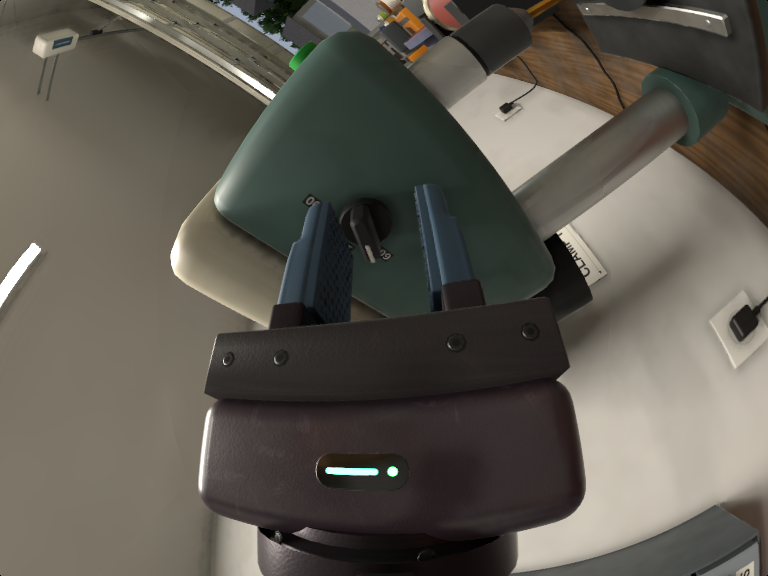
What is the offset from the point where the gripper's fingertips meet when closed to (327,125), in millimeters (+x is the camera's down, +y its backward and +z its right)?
(-55, -2, -28)

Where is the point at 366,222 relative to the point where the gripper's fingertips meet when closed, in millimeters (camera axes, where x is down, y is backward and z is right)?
(-6, -20, -8)

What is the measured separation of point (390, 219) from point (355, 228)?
2.7 cm

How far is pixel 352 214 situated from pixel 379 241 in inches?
1.12

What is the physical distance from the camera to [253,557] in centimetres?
63.2

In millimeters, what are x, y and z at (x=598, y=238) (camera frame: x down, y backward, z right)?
(-90, -418, 389)

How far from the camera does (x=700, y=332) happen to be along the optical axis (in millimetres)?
221

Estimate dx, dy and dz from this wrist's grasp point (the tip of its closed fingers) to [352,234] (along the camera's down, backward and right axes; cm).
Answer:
(-0.4, -4.4, -1.8)

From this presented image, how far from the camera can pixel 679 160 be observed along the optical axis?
12.13 inches

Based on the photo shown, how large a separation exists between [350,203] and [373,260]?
0.118 ft

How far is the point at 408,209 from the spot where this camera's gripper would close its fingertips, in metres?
0.049

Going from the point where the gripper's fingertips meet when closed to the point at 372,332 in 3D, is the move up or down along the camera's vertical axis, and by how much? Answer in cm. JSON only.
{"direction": "down", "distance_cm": 3.9}

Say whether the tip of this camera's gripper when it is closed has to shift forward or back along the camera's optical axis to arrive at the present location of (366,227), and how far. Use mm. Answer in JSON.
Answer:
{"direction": "forward", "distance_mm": 21}

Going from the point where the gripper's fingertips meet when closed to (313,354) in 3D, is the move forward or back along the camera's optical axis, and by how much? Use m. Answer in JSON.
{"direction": "back", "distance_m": 0.060}

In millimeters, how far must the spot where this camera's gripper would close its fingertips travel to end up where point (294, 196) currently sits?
65

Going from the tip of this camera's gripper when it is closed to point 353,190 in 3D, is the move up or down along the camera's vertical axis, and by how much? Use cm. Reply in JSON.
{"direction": "up", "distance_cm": 2.8}

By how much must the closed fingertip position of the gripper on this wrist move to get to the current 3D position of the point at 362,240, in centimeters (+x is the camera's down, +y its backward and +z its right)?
(0.2, -2.7, -1.0)

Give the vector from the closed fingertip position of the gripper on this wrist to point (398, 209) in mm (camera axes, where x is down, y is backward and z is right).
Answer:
(-19, -42, 10)

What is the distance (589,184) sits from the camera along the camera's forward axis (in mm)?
191

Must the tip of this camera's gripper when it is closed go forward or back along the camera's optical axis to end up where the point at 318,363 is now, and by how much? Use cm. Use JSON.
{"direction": "back", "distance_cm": 6.2}
